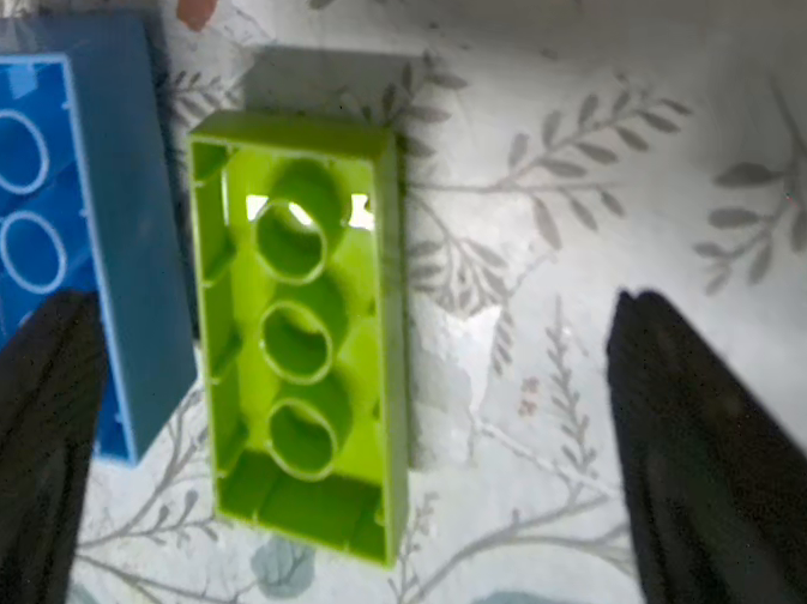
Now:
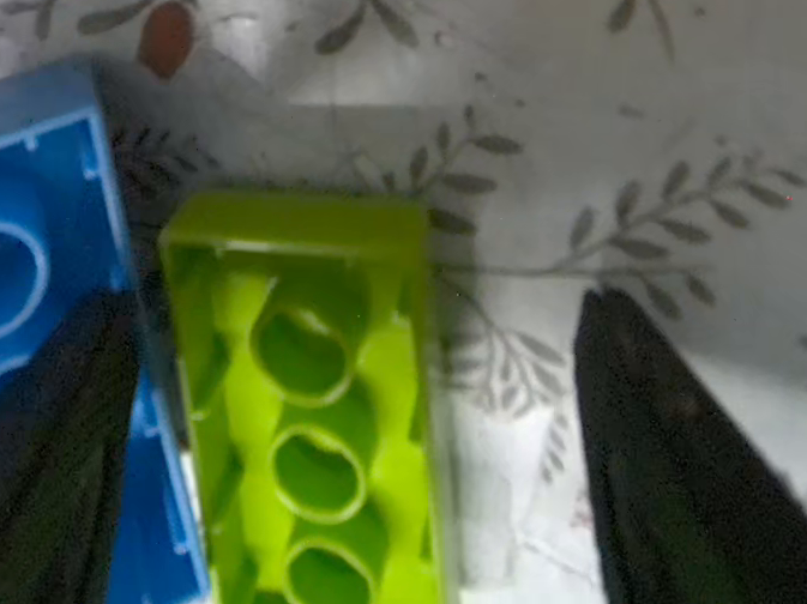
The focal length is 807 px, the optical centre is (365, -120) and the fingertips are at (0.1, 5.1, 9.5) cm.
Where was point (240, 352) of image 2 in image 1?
[243, 242]
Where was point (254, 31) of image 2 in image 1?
out of view
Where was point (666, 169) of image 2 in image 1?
[580, 101]
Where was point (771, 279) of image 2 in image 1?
[667, 194]
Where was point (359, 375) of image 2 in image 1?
[332, 265]
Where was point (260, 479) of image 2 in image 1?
[253, 349]
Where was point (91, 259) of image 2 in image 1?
[131, 173]
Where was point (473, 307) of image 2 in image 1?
[433, 219]
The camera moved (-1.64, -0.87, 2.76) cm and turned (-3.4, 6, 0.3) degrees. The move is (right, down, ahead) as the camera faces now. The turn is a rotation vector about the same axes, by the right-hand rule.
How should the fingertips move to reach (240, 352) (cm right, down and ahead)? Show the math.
Match in image 1: (243, 242)
Lens distortion: small
Corrected for the turn = (243, 242) rotated by (3.4, -6, -0.3) degrees = (161, 194)
Disparity in y = 194 - 352 = -158 px
Pixels from centre = 194 - (-120) = 314 px
Depth = (focal length · move down - pixels from centre · move ahead) / disparity = (807 · (-0.87) - 314 · 2.76) / (-158) = (-702.09 - 866.64) / (-158) = -1568.73 / (-158) = 9.9 cm
Right of the camera ≈ -1.5 cm
Down from the camera ≈ 5.4 cm
From the fingertips = (right, down, depth) - fingertips = (-1.5, 5.4, 9.9) - (0.1, 5.1, 9.5) = (-1.6, 0.3, 0.4) cm
Between the fingers? yes
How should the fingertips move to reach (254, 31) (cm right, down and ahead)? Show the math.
Match in image 1: out of view, so can't triangulate
Depth ≈ 10.4 cm
Right of the camera = (x - centre x) · depth / focal length = (254 - 365) · 10.4 / 807 = -1.4 cm
Down from the camera = (y - centre y) · depth / focal length = (31 - (-120)) · 10.4 / 807 = 1.9 cm
From the fingertips = (right, down, depth) - fingertips = (-1.4, 1.9, 10.4) - (0.1, 5.1, 9.5) = (-1.5, -3.2, 0.9) cm
Between the fingers? no
